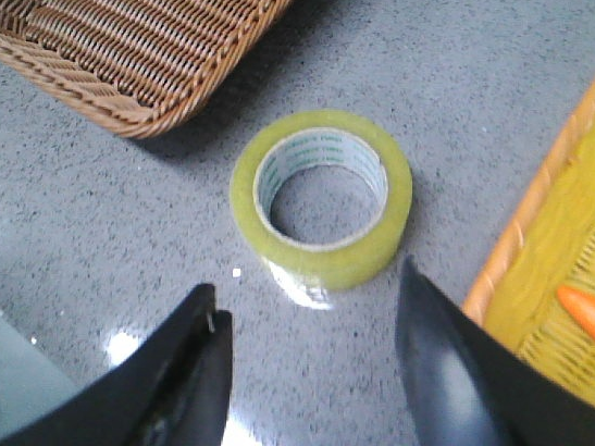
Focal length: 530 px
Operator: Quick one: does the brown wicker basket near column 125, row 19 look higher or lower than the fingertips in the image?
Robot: higher
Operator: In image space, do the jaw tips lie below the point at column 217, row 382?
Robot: nope
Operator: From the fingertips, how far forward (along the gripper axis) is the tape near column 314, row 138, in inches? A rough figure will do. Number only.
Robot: 9
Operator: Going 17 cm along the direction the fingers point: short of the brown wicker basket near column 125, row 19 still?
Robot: yep
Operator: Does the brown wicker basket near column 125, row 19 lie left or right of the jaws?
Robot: left
